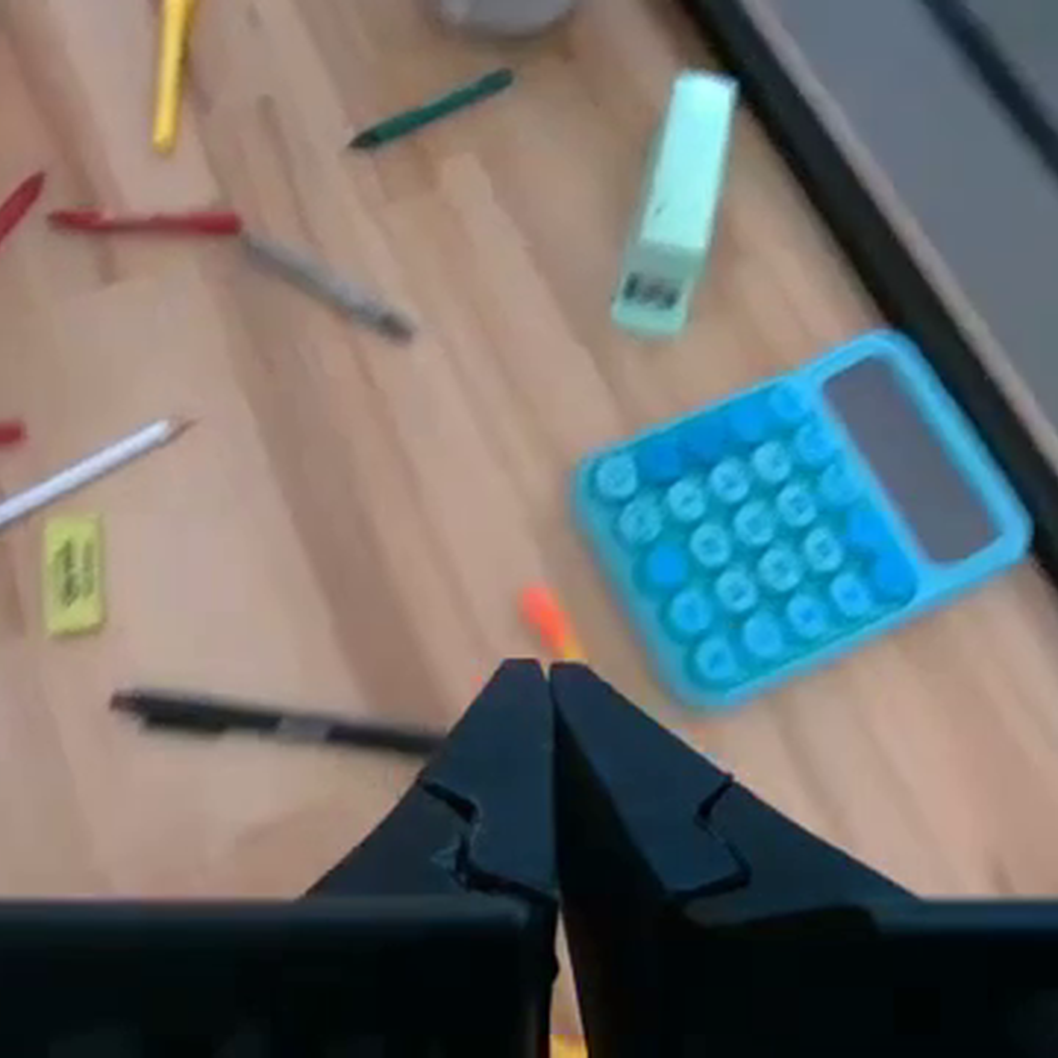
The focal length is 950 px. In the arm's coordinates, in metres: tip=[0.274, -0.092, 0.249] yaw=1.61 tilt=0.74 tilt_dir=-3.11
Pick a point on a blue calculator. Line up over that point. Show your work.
Blue calculator: pixel (794, 530)
Spot straight below the gripper: (482, 847)
Offset right in the image ≈ 0.122 m
Offset up in the image ≈ 0.115 m
Image right, in the arm's axes = (cos(yaw), sin(yaw)) = (cos(1.61), sin(1.61)) = (-0.039, 0.999)
Image up, in the arm's axes = (-sin(yaw), cos(yaw)) = (-0.999, -0.039)
Move = offset right · image right + offset up · image up = 0.122 · (-0.039, 0.999) + 0.115 · (-0.999, -0.039) = (-0.120, 0.117) m
Target = tip + move = (0.274, -0.092) + (-0.120, 0.117) = (0.154, 0.025) m
Length of the move = √((-0.120)² + 0.117²) = 0.168 m
Lined up before the move (within 0.02 m)? 0.168 ≥ 0.02, so no
